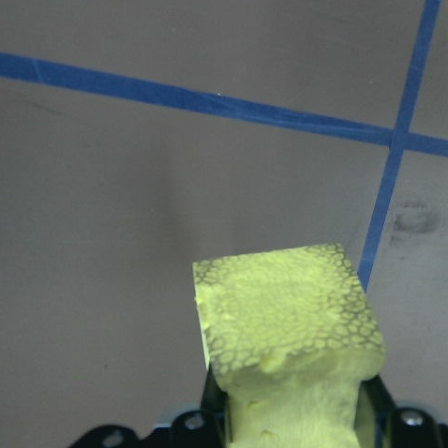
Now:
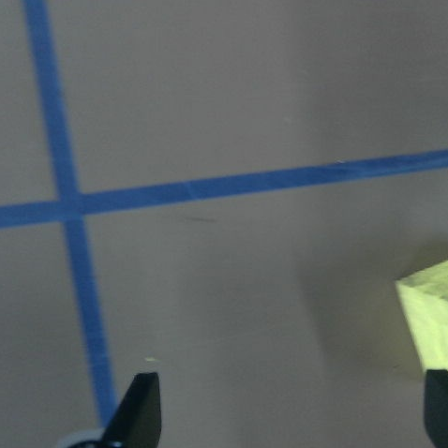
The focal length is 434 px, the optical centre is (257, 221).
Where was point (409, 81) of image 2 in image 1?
[314, 32]
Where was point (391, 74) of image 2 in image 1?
[298, 18]
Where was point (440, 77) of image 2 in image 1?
[347, 40]
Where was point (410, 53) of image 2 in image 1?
[325, 3]
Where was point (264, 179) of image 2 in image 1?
[128, 85]
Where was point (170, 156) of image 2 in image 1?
[19, 23]
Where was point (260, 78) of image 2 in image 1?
out of view
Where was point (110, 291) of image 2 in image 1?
out of view
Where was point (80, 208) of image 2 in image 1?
out of view
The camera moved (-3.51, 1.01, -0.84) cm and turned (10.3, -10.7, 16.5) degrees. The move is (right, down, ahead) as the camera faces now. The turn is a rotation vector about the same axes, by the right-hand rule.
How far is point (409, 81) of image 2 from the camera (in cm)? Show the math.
Match in image 1: (314, 32)
Lens distortion: small
Without the rotation = (314, 32) rotated by (-10.3, 10.7, -16.5) degrees = (348, 95)
Shift in x = 348 - 409 = -61 px
Pixels from centre = 348 - 257 = 91 px
Depth = (focal length * move right - pixels from centre * move ahead) / shift = (434 * (-3.51) - 91 * (-0.84)) / (-61) = (-1523.34 - (-76.44)) / (-61) = -1446.9 / (-61) = 23.7 cm
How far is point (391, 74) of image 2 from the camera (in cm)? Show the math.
Match in image 1: (298, 18)
Lens distortion: small
Without the rotation = (298, 18) rotated by (-10.3, 10.7, -16.5) degrees = (329, 88)
Shift in x = 329 - 391 = -62 px
Pixels from centre = 329 - 257 = 72 px
Depth = (focal length * move right - pixels from centre * move ahead) / shift = (434 * (-3.51) - 72 * (-0.84)) / (-62) = (-1523.34 - (-60.48)) / (-62) = -1462.86 / (-62) = 23.6 cm
